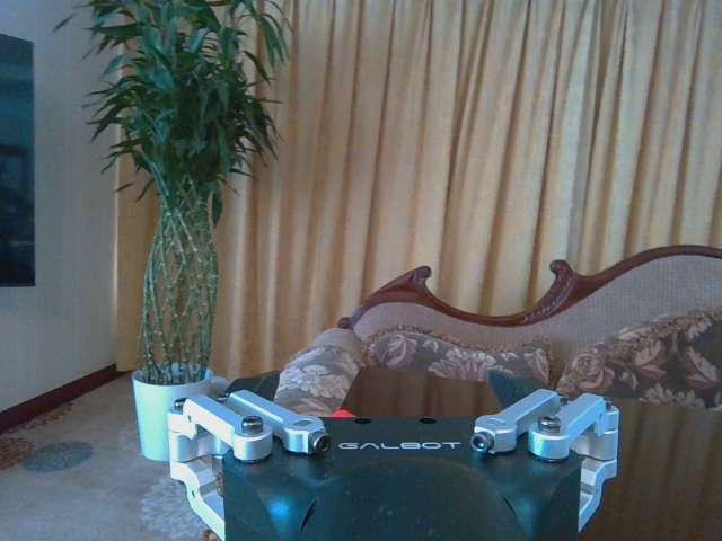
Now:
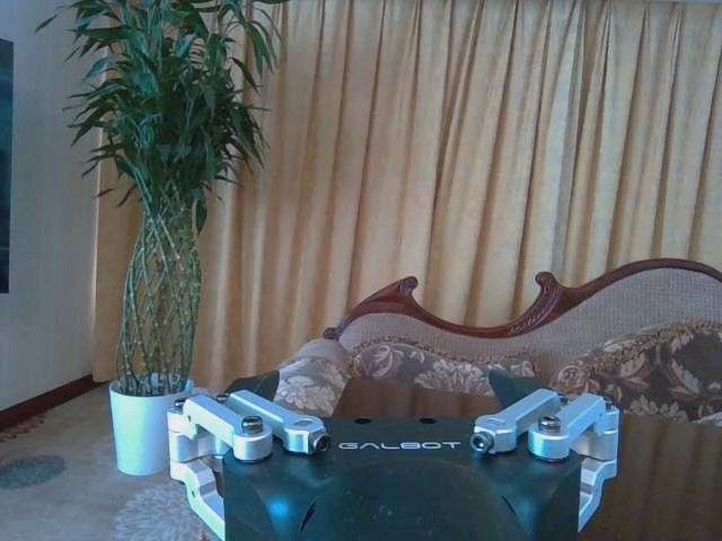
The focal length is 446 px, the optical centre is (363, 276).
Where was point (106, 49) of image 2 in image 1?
[122, 46]
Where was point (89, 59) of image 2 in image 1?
[106, 56]
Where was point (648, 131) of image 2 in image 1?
[667, 114]
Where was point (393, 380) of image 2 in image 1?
[407, 368]
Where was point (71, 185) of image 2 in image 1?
[91, 180]
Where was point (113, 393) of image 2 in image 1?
[136, 382]
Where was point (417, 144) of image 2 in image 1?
[430, 133]
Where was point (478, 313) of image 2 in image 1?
[493, 301]
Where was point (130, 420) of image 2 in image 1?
[153, 408]
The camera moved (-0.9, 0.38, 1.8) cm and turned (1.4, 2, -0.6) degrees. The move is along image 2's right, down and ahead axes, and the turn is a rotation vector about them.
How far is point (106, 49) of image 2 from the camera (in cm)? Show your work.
Same point in image 1: (122, 46)
Lens distortion: small
With the camera's turn undone = (122, 46) rotated by (-1.4, -2, 0.6) degrees = (107, 53)
Disparity in y = 53 - 49 = 4 px, too small to triangulate
Depth ≈ 231.0 cm
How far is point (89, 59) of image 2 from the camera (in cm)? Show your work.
Same point in image 1: (106, 56)
Lens distortion: small
With the camera's turn undone = (106, 56) rotated by (-1.4, -2, 0.6) degrees = (90, 62)
Disparity in y = 62 - 59 = 3 px, too small to triangulate
Depth ≈ 231.9 cm
